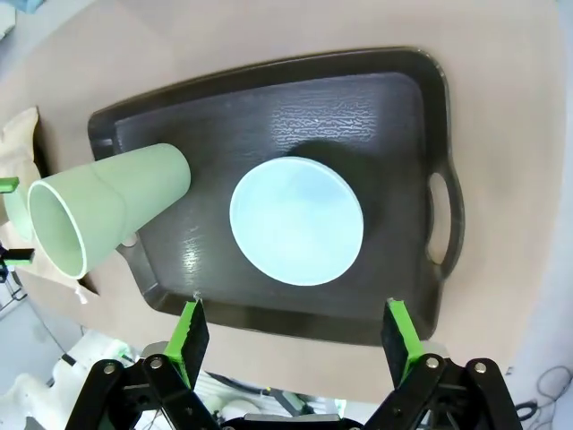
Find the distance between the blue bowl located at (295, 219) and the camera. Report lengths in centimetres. 25.7 centimeters.
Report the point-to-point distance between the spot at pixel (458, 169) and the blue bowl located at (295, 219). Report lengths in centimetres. 14.6 centimeters.
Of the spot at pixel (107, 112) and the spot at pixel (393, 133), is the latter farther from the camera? No.
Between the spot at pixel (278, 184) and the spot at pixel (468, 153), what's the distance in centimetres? 16.1 centimeters.
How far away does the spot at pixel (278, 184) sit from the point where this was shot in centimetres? 24.8 centimeters.
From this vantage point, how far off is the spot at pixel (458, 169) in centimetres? 25.0 centimeters.
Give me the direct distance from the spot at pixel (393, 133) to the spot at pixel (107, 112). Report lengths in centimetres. 30.9 centimeters.
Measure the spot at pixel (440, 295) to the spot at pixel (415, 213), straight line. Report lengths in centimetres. 8.3 centimeters.
